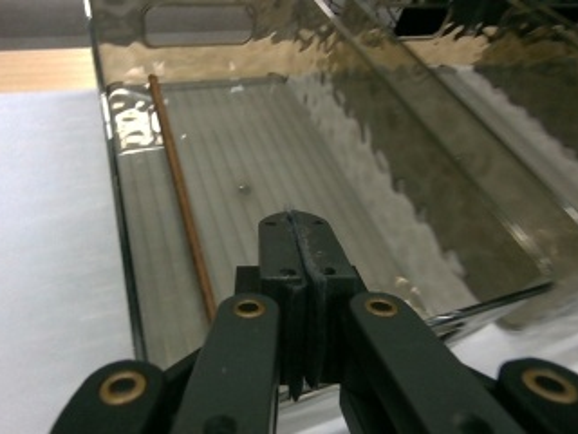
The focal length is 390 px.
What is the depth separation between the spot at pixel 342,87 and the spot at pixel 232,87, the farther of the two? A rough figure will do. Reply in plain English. Seen from the camera, the spot at pixel 232,87 lies further off than the spot at pixel 342,87 by about 6 cm.
